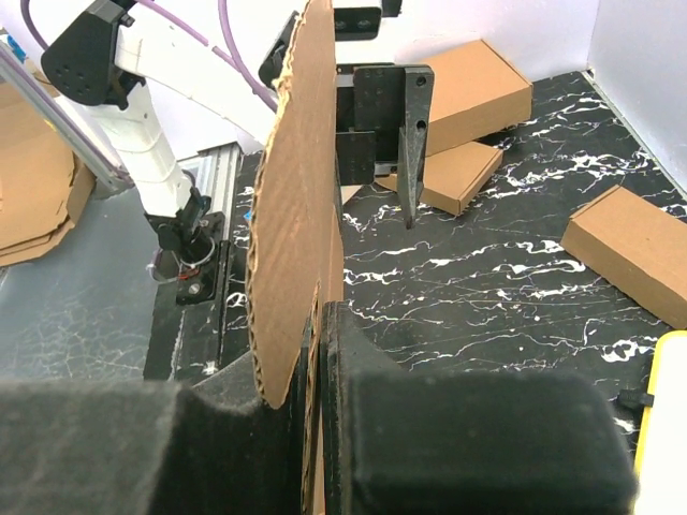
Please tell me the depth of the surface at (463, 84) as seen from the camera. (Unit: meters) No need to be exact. Looks like 0.72m.
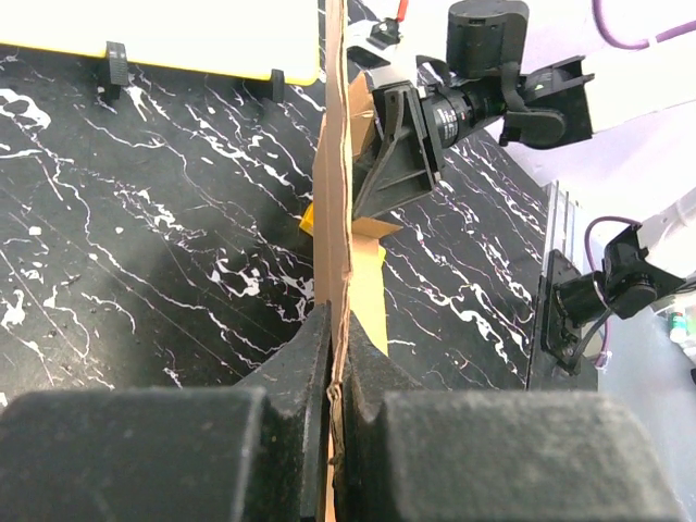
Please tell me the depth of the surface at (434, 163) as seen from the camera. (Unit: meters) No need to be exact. Looks like 0.39m.
